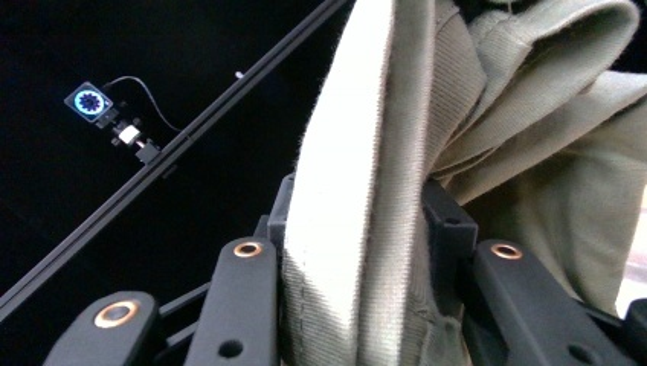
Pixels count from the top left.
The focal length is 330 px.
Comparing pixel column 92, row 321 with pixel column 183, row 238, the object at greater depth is pixel column 183, row 238.
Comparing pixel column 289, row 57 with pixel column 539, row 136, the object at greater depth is pixel column 289, row 57.
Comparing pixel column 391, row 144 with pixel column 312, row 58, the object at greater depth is pixel column 312, row 58.
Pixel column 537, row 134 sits 12.8 cm from the camera.
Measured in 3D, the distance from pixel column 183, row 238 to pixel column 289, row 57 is 57.2 cm.
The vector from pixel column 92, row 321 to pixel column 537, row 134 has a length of 14.9 cm.
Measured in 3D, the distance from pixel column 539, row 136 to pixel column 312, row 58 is 87.6 cm.
